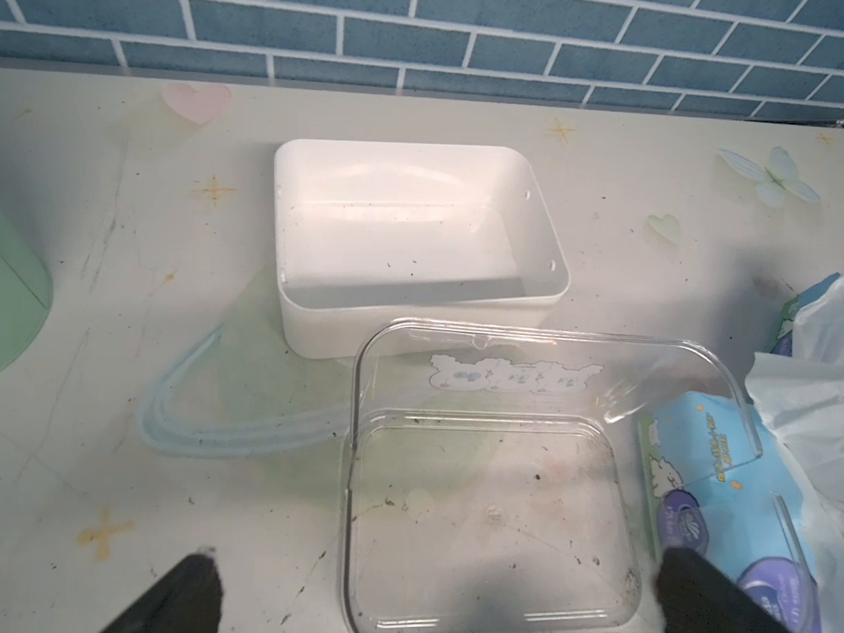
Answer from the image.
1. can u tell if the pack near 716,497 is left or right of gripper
right
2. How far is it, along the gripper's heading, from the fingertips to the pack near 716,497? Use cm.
10.5 centimetres
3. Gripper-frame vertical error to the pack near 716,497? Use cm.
10.6 centimetres down
